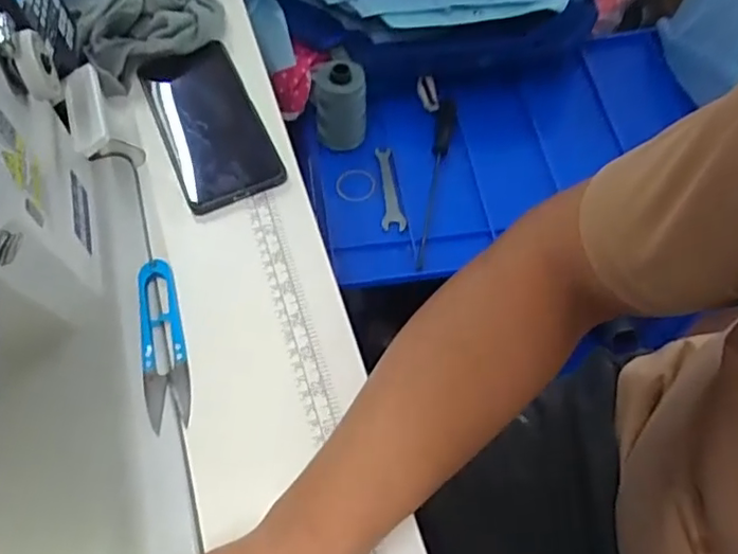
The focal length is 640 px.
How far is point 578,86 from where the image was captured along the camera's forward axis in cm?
94.9

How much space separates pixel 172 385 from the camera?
409 mm

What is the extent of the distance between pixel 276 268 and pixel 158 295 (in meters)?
0.084

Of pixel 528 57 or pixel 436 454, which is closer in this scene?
pixel 436 454

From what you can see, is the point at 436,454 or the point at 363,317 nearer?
the point at 436,454

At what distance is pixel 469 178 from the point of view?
1010 millimetres

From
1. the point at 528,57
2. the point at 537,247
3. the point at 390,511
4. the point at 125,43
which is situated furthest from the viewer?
the point at 528,57

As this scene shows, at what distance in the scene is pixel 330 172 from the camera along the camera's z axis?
2.699ft

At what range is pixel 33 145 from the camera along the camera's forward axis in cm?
38.3

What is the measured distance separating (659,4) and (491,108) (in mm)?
515

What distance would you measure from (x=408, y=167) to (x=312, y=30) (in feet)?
0.768

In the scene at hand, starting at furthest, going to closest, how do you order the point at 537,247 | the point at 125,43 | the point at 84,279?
the point at 125,43, the point at 84,279, the point at 537,247

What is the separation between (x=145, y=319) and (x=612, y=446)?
0.376 m

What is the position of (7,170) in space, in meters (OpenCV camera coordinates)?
(-0.194, -0.057, 0.339)

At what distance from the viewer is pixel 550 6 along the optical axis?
923mm

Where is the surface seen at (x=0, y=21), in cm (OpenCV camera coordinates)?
(-20.8, -14.4, 35.6)

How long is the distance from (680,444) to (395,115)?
608 mm

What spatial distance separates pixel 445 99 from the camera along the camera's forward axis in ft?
2.919

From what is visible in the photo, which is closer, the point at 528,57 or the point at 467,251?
the point at 467,251

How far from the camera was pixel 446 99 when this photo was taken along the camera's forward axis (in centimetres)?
89.0

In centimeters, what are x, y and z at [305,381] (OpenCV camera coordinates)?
(-4.1, 6.8, 41.4)

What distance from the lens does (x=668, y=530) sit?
16.18 inches

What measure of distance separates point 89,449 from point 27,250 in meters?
0.141
